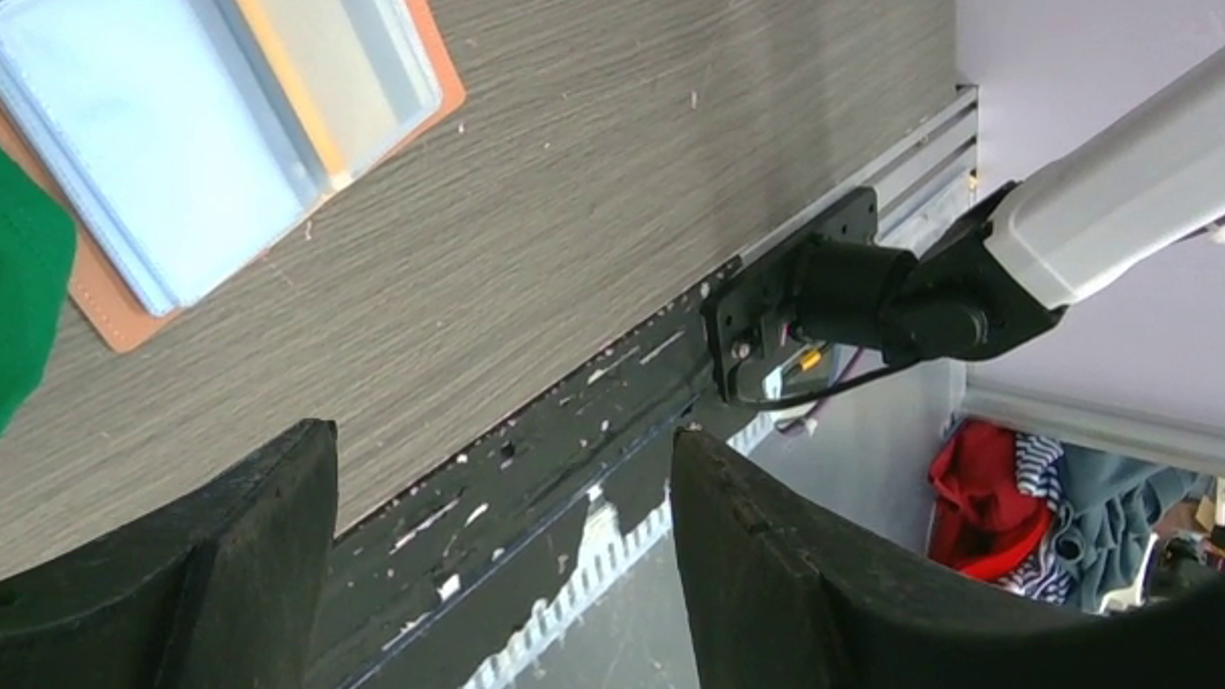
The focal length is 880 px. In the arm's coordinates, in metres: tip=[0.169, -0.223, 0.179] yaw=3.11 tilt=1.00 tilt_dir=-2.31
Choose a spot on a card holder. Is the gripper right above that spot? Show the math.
Card holder: pixel (298, 75)
Spot straight below the gripper: (121, 320)
Offset right in the picture ≈ 0.057 m
Offset up in the picture ≈ 0.074 m
Picture right, in the arm's axes = (cos(yaw), sin(yaw)) = (cos(3.11), sin(3.11)) = (-1.000, 0.032)
Picture up, in the arm's axes = (-sin(yaw), cos(yaw)) = (-0.032, -1.000)
Move = offset right × picture right + offset up × picture up = 0.057 × (-1.000, 0.032) + 0.074 × (-0.032, -1.000) = (-0.059, -0.072) m
Target = tip + move = (0.169, -0.223) + (-0.059, -0.072) = (0.110, -0.295) m
Length of the move = √((-0.059)² + (-0.072)²) = 0.093 m
Lined up (within 0.02 m)? 0.093 ≥ 0.02, so no
